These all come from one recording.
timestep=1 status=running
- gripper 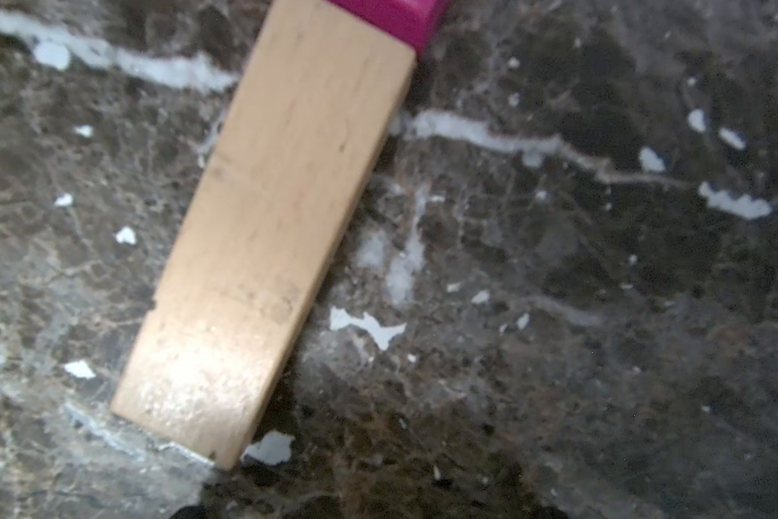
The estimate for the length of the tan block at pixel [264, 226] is 3.5 inches.
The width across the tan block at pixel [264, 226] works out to 1.2 inches.
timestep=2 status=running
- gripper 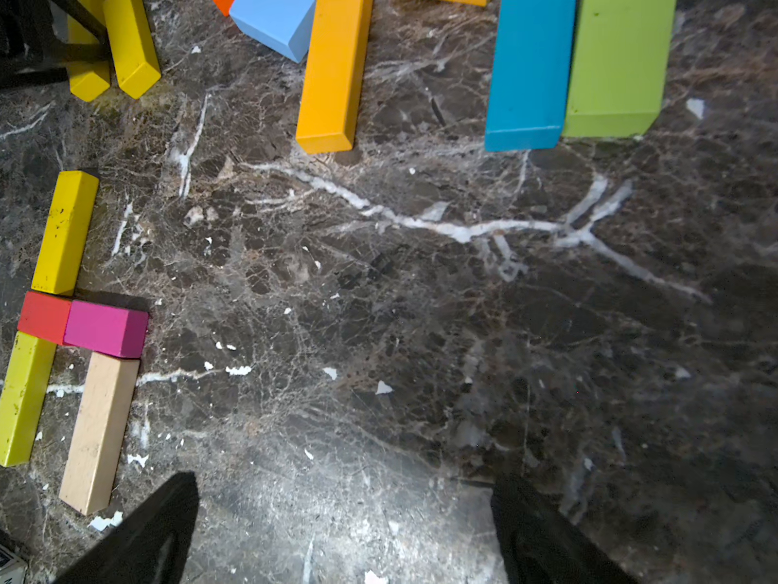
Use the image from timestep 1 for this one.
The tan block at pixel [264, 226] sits 3.0 inches from the camera.
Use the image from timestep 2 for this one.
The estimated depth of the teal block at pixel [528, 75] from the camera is 5.5 inches.
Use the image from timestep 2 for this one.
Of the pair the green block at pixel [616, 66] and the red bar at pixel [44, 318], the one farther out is the red bar.
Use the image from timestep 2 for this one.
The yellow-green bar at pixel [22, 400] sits 9.5 inches from the camera.
